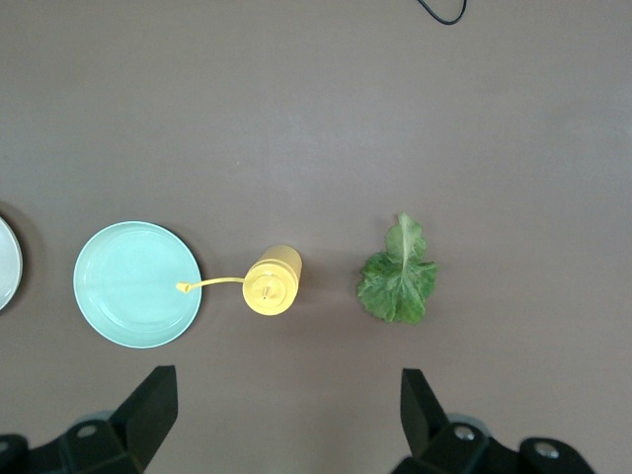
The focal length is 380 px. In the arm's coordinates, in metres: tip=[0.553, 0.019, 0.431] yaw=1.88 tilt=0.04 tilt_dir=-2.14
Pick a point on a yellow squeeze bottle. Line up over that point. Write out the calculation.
Yellow squeeze bottle: at (272, 281)
Where the gripper would land: (316, 253)
Gap right in the picture ≈ -0.045 m
Gap up in the picture ≈ -0.011 m
Picture right, in the arm's axes = (cos(yaw), sin(yaw)) = (cos(1.88), sin(1.88)) = (-0.304, 0.953)
Picture up, in the arm's axes = (-sin(yaw), cos(yaw)) = (-0.953, -0.304)
Move = gap right × picture right + gap up × picture up = -0.045 × (-0.304, 0.953) + (-0.011) × (-0.953, -0.304) = (0.024, -0.040) m
New position = tip + move = (0.553, 0.019) + (0.024, -0.040) = (0.577, -0.021) m
Distance to move = √(0.024² + (-0.040)²) = 0.047 m
Lined up before the move (within 0.02 m)? 0.047 ≥ 0.02, so no
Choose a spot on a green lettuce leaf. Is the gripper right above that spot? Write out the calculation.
Green lettuce leaf: at (398, 276)
Where the gripper would land: (316, 253)
Gap right in the picture ≈ 0.125 m
Gap up in the picture ≈ -0.037 m
Picture right, in the arm's axes = (cos(yaw), sin(yaw)) = (cos(1.88), sin(1.88)) = (-0.304, 0.953)
Picture up, in the arm's axes = (-sin(yaw), cos(yaw)) = (-0.953, -0.304)
Move = gap right × picture right + gap up × picture up = 0.125 × (-0.304, 0.953) + (-0.037) × (-0.953, -0.304) = (-0.003, 0.130) m
New position = tip + move = (0.553, 0.019) + (-0.003, 0.130) = (0.550, 0.149) m
Distance to move = √((-0.003)² + 0.130²) = 0.130 m
Lined up (within 0.02 m)? 0.130 ≥ 0.02, so no
